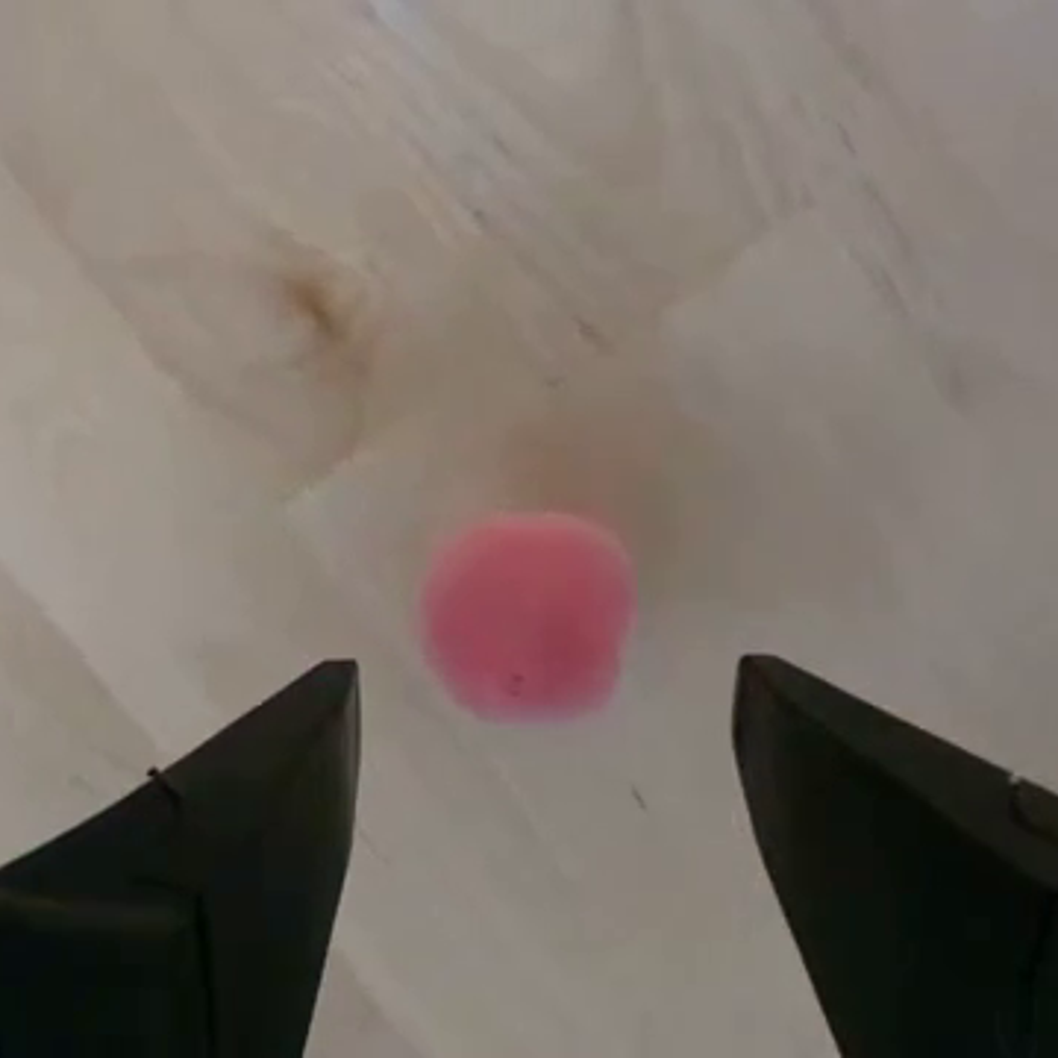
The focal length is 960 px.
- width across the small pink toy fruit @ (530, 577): 3 cm
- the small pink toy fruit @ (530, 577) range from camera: 14 cm
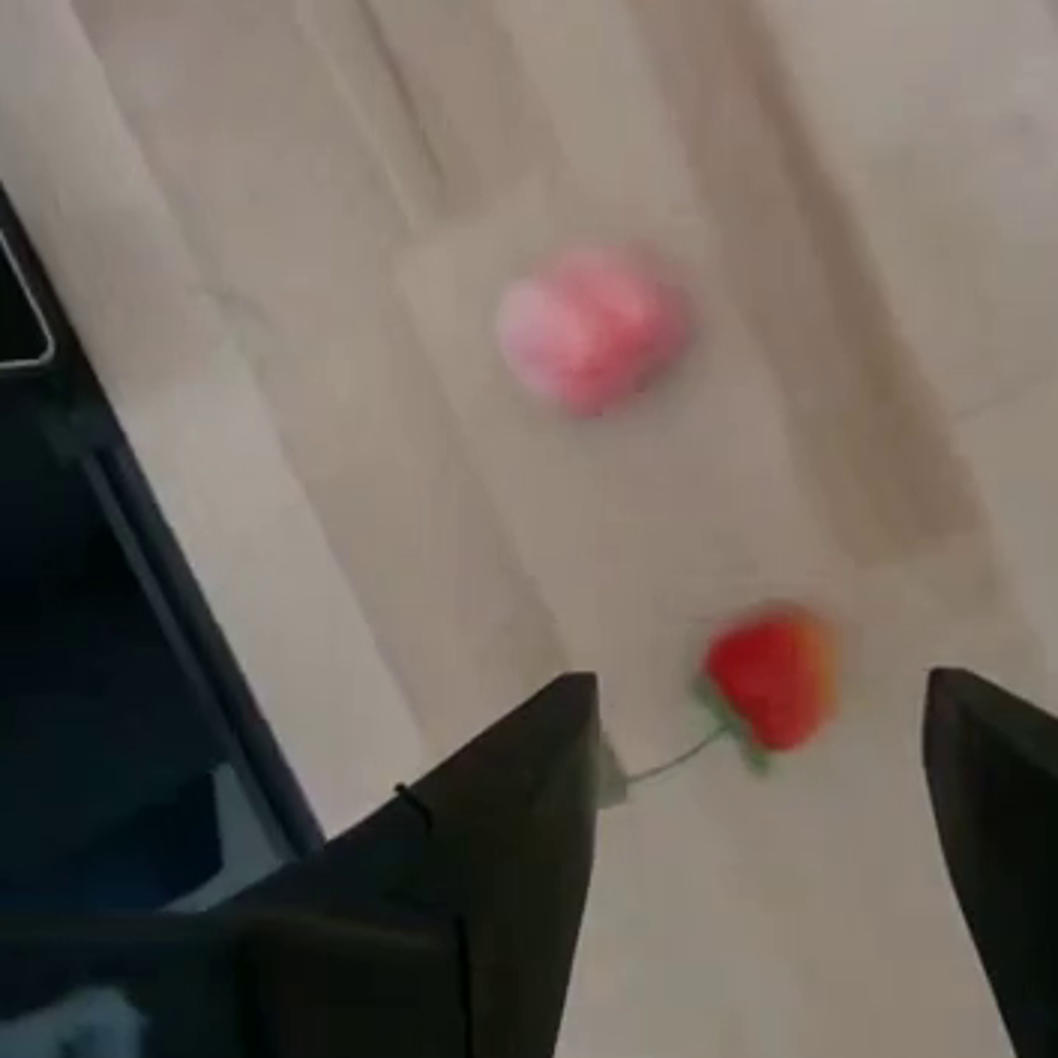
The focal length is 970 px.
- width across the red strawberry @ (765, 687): 3 cm
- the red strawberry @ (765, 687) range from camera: 19 cm
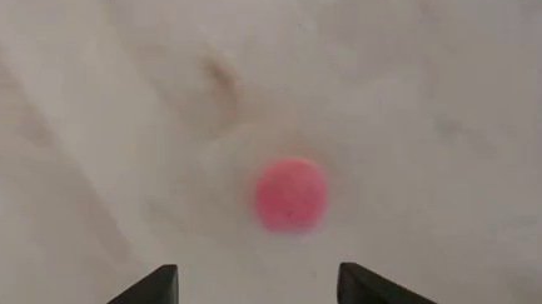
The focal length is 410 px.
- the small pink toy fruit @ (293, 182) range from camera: 18 cm
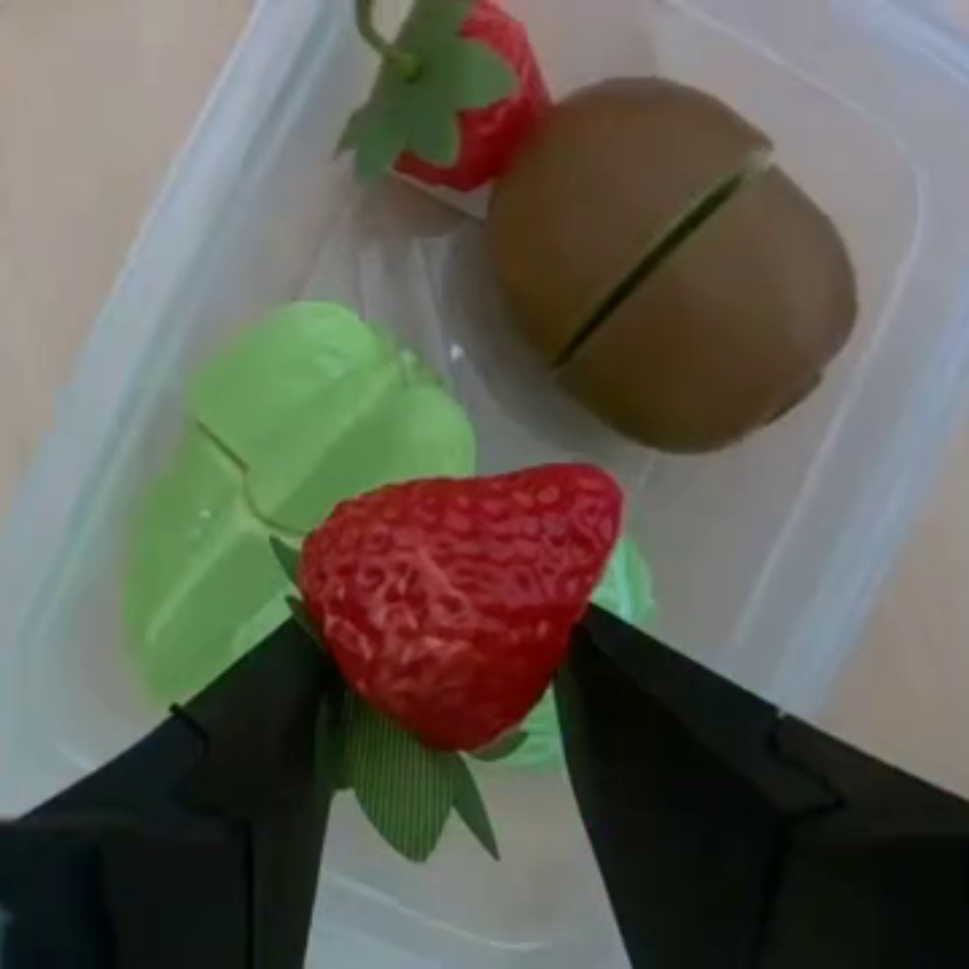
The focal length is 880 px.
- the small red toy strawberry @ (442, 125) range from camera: 15 cm
